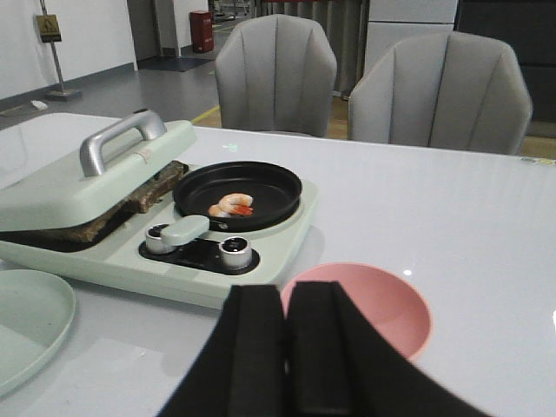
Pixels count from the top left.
Need depth of the spot at [482, 50] from the camera. Tell me briefly. Answer: The estimated depth of the spot at [482, 50] from the camera is 119.2 centimetres.
What is the direct line distance between the spot at [396, 127] and the spot at [410, 221]? Tell me briefly. Answer: The estimated distance from the spot at [410, 221] to the spot at [396, 127] is 74.8 centimetres.
What is the true 3D distance from the spot at [49, 352] to the spot at [118, 378]? Tell me briefly. Answer: Between the spot at [49, 352] and the spot at [118, 378], the distance is 6.5 centimetres.
Estimate the camera's range to the spot at [396, 127]. Tell me briefly. Answer: From the viewpoint of this photo, the spot at [396, 127] is 130.3 centimetres away.
Is the spot at [49, 352] further back in the scene than the spot at [410, 221]? Answer yes or no. Answer: No.
